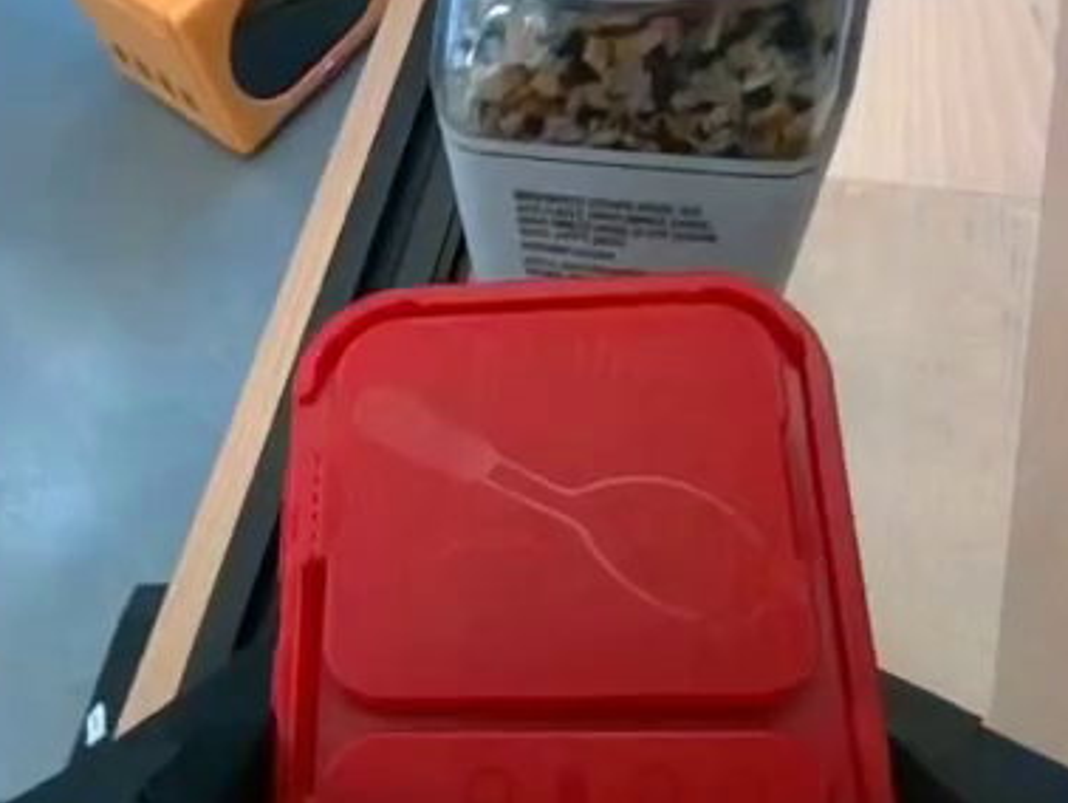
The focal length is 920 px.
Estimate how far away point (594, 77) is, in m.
0.090
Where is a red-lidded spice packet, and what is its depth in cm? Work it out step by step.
Position in the image: (569, 578)
Edges: (281, 633), (871, 633)
Span in the image = 871 - 281 = 590 px
Actual span ≈ 4.5 cm
Depth = focal length · actual span / span in the image = 920 · 4.5 / 590 = 7.0 cm
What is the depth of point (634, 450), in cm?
7.3
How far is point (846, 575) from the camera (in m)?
0.069
